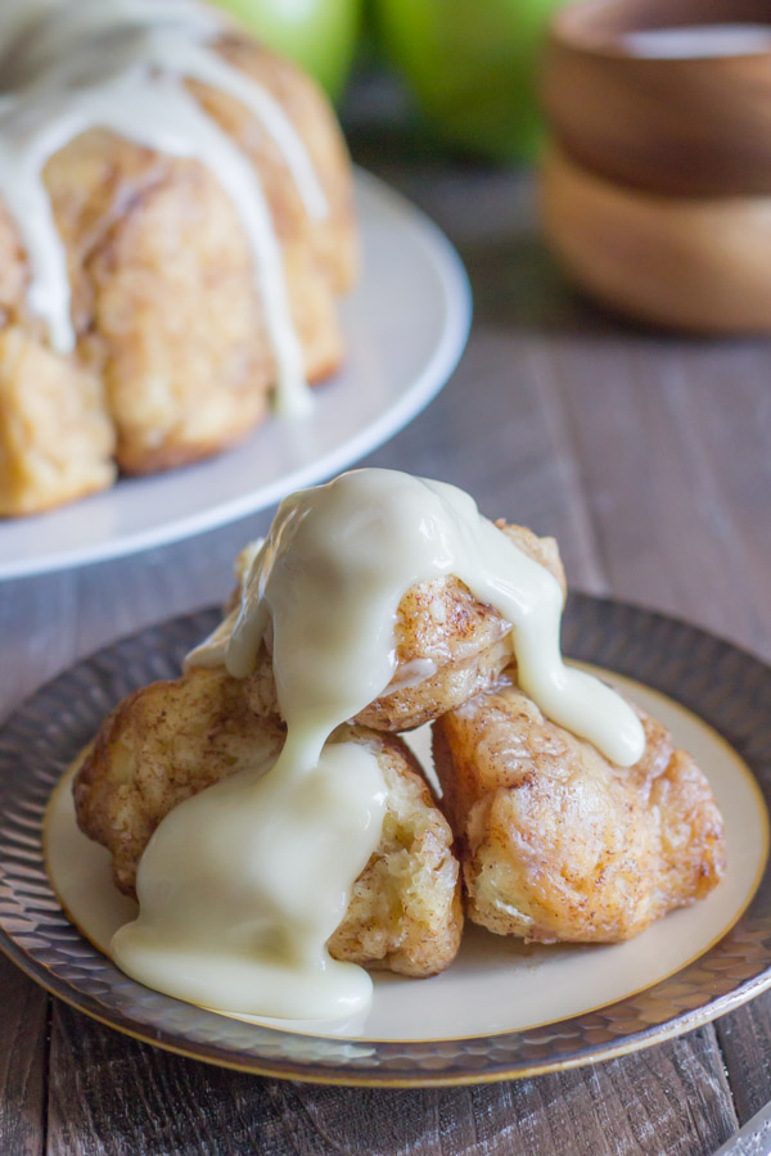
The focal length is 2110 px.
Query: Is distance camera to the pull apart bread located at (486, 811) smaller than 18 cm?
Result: no
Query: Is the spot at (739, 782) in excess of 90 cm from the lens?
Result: no
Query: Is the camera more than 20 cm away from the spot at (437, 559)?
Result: yes
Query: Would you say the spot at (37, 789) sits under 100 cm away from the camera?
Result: yes
